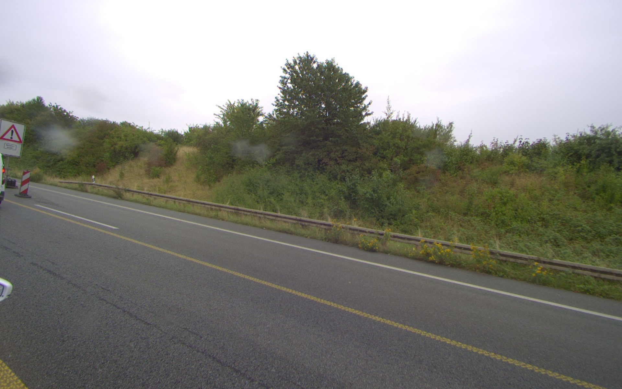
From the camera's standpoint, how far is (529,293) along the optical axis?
7.86 m

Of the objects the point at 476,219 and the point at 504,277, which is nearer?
the point at 504,277

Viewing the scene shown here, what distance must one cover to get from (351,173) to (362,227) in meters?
5.29

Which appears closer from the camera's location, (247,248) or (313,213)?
(247,248)

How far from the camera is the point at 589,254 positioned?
11712 millimetres

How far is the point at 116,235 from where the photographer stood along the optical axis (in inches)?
328

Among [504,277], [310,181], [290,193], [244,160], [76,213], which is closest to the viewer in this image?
[504,277]

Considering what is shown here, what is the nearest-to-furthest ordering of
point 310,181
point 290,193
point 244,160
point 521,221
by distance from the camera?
point 521,221, point 290,193, point 310,181, point 244,160

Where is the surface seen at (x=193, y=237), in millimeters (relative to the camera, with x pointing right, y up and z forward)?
(-3555, -995, 9537)

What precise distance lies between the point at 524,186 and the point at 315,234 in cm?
1182

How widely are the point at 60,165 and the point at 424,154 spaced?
129 feet

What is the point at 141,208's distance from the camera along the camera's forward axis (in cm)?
1726

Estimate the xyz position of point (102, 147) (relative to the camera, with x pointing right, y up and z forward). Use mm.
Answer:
(-23765, 6028, 36125)

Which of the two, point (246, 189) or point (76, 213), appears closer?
point (76, 213)

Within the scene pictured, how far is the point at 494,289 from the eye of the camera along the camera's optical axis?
7732 mm

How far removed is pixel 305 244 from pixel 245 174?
13.2 metres

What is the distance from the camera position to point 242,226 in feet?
49.0

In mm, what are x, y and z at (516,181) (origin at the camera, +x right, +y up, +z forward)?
(11467, 1189, 17931)

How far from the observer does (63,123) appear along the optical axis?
46.8 m

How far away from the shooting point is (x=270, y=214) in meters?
15.8

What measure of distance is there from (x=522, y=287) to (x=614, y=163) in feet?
40.9

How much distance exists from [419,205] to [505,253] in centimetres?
676

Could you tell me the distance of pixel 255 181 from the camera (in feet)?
72.6
